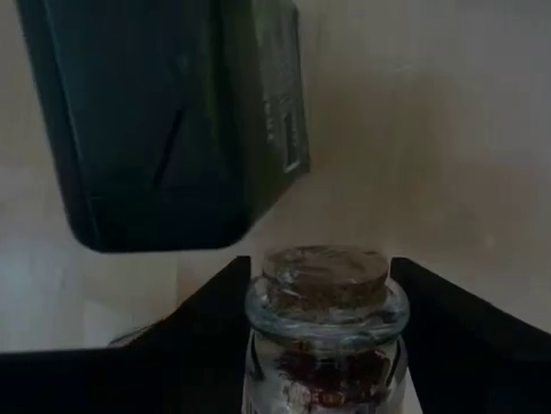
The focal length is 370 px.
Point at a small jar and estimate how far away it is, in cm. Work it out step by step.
Pixel: (326, 300)
Edge pixels: (251, 330), (402, 330)
Apparent size = 402 - 251 = 151 px
True size ≈ 3.0 cm
Distance from the camera = focal length · true size / apparent size = 370 · 3.0 / 151 = 7.4 cm
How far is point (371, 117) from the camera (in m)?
0.13
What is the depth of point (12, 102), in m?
0.15
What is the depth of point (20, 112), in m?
0.15
